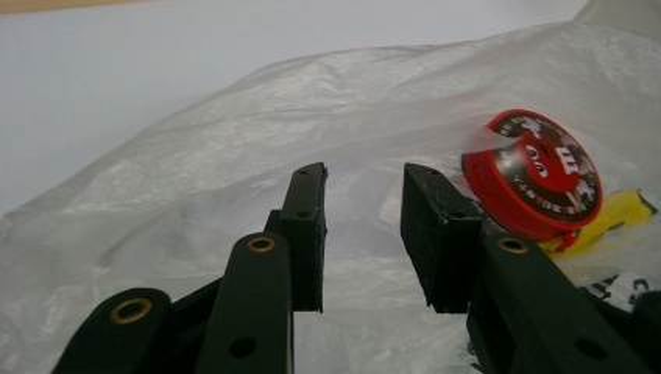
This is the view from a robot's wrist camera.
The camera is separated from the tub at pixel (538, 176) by 149 mm.
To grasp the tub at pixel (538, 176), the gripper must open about 49 mm.
